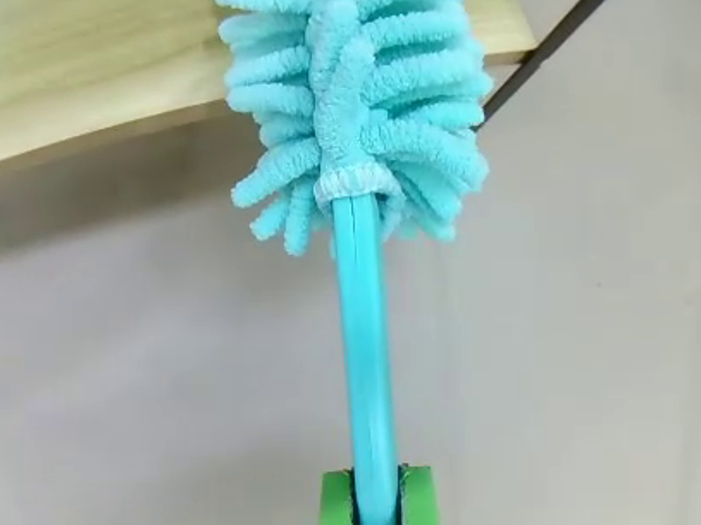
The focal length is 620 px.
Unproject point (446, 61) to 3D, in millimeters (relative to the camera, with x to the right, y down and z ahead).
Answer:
(21, -45, 133)

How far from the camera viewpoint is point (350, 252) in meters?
0.131

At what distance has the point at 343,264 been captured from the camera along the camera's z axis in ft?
0.430

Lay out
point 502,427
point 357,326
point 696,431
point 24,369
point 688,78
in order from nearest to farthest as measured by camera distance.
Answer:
point 357,326 → point 24,369 → point 502,427 → point 696,431 → point 688,78

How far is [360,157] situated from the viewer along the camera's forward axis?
0.130 meters

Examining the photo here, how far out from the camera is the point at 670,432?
15.98 inches

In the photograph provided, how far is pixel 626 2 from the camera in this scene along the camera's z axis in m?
0.468

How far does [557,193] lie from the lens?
419 mm

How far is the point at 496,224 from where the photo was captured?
40.6 cm

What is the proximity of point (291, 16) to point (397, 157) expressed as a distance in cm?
4.1

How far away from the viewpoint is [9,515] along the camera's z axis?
31.6 centimetres

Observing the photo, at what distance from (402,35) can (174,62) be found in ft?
0.387

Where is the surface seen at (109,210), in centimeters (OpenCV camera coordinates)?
(-14.6, -3.4, 36.3)

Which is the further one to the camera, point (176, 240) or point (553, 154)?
point (553, 154)

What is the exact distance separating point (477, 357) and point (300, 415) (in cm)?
11.8

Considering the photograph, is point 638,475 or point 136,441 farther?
point 638,475

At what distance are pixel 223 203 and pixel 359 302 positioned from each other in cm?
26.2

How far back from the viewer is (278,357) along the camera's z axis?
365mm

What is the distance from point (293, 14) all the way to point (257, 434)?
272mm

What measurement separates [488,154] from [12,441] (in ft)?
1.168

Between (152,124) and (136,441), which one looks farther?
(136,441)

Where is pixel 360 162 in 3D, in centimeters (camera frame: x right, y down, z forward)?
(0.2, -2.1, 13.0)

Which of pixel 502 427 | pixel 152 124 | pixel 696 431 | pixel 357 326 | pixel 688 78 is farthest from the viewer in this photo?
pixel 688 78
